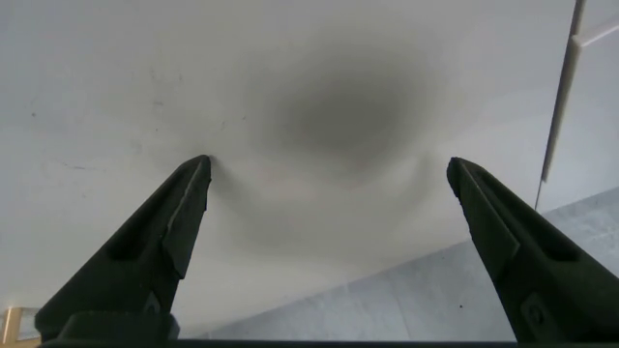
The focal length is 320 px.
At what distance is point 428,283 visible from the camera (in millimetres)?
665

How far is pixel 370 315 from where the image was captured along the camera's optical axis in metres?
0.716

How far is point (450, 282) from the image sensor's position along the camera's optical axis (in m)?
0.645

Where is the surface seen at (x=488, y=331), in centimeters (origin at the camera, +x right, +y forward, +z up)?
(33.5, 58.7, -29.3)

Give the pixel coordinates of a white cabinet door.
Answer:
[319,106]

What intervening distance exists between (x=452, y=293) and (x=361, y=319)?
212 millimetres

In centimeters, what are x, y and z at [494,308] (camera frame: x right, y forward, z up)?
(34.9, 59.1, -25.3)

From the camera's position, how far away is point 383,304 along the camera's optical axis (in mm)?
708

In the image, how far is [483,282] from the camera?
2.011 feet

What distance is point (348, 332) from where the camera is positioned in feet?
2.388

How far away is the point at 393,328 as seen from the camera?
68.3 centimetres

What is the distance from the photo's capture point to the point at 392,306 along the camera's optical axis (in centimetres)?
69.6
